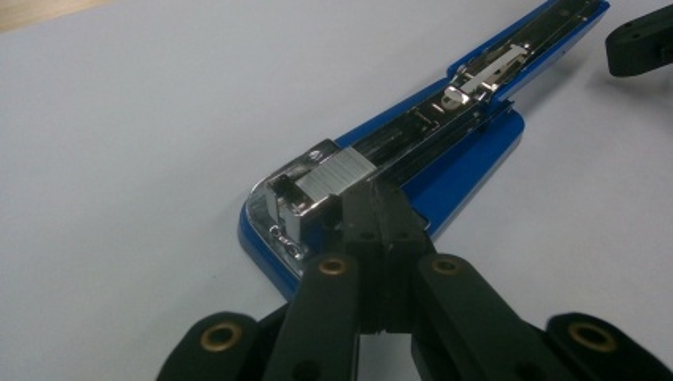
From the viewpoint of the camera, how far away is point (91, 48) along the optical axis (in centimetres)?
18.9

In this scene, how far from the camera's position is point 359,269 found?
68mm

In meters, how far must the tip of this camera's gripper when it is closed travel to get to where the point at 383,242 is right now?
0.039

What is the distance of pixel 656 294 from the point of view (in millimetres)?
125

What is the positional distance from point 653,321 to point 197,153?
184 millimetres

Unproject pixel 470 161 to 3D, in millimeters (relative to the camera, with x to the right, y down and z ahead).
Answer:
(56, -12, 143)

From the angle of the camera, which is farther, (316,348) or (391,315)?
(391,315)

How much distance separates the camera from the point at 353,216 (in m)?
0.081

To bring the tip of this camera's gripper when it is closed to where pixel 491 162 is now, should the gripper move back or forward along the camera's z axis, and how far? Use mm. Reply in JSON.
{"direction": "forward", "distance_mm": 32}

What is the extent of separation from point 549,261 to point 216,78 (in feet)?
0.575

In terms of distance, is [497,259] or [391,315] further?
[497,259]

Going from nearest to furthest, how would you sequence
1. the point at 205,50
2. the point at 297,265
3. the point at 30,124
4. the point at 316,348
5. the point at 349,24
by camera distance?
the point at 316,348 → the point at 297,265 → the point at 30,124 → the point at 205,50 → the point at 349,24

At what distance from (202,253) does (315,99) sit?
0.309 feet

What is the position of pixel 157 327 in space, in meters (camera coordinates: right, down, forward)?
(-0.056, 0.043, 0.108)

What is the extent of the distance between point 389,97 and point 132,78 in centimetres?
13.3

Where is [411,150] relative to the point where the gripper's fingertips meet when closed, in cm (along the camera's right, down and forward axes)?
(1.6, -2.2, 0.6)

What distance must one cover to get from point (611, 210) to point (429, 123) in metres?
0.092

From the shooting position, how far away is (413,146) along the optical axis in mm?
120

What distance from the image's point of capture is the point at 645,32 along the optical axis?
172 millimetres

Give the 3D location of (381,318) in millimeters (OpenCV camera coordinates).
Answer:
(10, 28, 76)

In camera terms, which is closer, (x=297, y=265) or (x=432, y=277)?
(x=432, y=277)

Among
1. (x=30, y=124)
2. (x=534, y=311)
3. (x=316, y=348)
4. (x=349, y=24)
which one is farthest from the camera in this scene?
(x=349, y=24)

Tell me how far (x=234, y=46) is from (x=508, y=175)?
0.162 metres

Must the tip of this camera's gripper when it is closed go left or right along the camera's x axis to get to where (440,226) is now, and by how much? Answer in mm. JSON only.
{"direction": "right", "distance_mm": 29}

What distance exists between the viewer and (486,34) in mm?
223

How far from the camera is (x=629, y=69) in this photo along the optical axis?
0.180 m

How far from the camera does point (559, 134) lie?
17.2 cm
